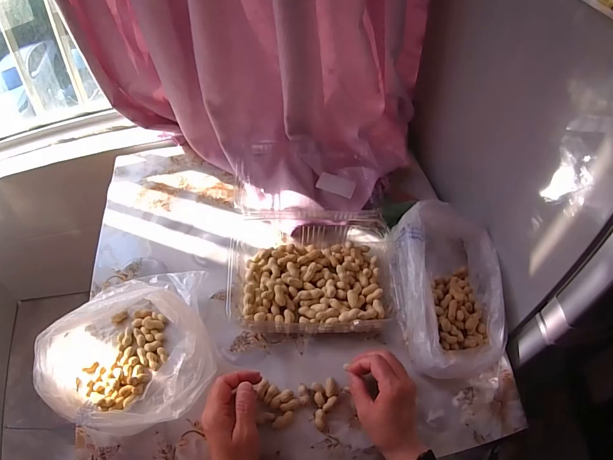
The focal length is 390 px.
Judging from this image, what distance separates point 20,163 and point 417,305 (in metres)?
0.877

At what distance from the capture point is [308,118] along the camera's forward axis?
653mm

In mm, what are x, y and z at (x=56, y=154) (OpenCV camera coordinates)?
(-559, -187, 733)

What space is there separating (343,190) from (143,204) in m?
0.340

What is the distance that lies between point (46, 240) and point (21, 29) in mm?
562

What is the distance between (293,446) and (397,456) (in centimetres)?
12.2

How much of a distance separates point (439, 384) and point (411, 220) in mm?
224

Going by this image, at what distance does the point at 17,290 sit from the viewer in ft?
3.207

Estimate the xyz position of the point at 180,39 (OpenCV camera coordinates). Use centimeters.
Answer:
(-18.5, -30.7, 53.2)

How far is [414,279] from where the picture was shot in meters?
0.481

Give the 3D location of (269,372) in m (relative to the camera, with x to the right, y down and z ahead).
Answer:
(-0.043, 0.175, 0.452)

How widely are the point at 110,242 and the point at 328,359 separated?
0.389 meters

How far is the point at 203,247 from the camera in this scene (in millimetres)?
573

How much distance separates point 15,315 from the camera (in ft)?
3.233

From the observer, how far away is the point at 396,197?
0.666 meters

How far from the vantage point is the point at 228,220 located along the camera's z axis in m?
0.615

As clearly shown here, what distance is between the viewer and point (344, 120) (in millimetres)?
659

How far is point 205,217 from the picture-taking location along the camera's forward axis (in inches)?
24.15
